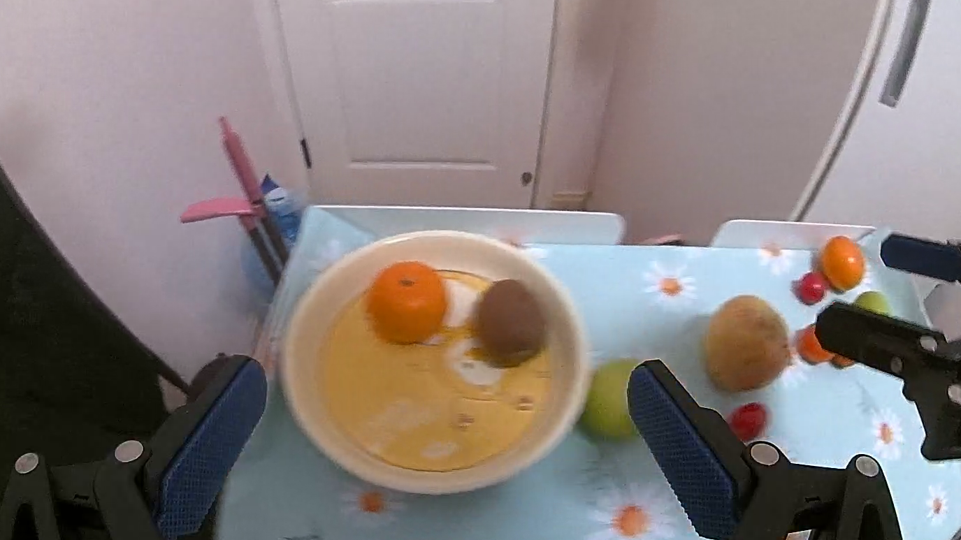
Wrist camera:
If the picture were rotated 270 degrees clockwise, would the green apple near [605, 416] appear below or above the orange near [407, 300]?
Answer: above
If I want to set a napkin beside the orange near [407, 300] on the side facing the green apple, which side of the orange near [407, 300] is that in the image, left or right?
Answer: right
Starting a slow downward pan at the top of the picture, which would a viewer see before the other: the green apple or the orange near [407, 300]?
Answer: the orange
